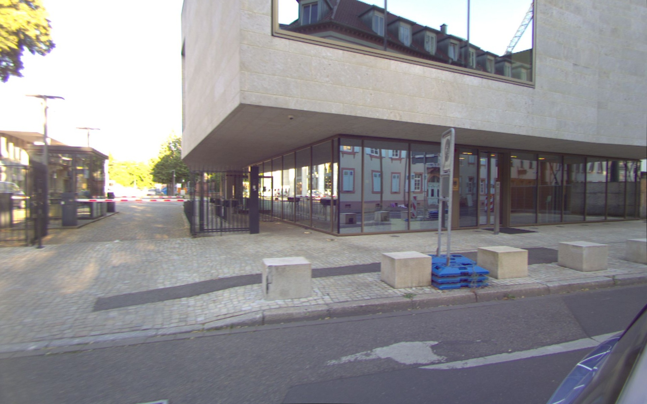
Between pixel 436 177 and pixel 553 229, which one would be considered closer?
pixel 553 229

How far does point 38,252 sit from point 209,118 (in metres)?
5.17

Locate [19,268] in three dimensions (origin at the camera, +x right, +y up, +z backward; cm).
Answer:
(-561, -128, -627)

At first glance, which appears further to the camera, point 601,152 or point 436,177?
point 436,177

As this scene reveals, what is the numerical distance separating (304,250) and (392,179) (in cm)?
2292

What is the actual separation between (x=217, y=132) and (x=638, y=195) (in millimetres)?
23443

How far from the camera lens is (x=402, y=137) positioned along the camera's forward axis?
35.0 feet

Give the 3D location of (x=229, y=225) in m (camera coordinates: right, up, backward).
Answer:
(-3.49, -1.01, -13.03)

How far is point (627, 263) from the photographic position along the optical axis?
674 cm

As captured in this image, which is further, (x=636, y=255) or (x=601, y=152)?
(x=601, y=152)

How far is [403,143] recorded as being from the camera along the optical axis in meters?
12.3

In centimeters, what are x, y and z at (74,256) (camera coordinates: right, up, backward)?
(-538, -123, -735)

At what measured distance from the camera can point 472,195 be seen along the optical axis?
1281 inches

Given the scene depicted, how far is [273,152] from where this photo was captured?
1519cm

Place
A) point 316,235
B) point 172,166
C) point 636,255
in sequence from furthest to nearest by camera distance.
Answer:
point 172,166 > point 316,235 > point 636,255

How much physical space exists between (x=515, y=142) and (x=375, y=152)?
1741 cm

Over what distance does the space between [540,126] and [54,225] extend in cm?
1611

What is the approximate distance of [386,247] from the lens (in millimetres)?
8151

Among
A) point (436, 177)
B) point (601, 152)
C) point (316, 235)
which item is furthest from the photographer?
point (436, 177)

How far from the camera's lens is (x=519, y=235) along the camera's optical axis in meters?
10.3

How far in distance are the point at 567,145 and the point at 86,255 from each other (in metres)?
15.9

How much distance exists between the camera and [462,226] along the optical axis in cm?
1179

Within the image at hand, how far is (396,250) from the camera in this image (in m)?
7.85
